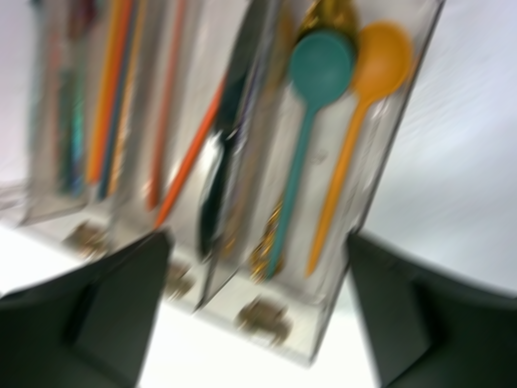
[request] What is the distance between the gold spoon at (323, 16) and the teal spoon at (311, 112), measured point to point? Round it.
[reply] 2 inches
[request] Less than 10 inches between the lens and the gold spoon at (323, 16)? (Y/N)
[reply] Y
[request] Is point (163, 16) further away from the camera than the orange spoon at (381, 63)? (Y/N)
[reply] Y
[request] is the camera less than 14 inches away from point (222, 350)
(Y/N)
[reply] Y
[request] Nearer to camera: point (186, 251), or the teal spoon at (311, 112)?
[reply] The teal spoon at (311, 112)
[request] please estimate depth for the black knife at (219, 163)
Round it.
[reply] 10 inches
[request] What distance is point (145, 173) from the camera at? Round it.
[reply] 11 inches
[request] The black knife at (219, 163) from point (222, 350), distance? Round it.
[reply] 7 inches
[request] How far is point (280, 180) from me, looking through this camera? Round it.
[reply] 9 inches
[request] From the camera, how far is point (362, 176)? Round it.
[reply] 9 inches
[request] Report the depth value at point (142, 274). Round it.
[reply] 5 inches
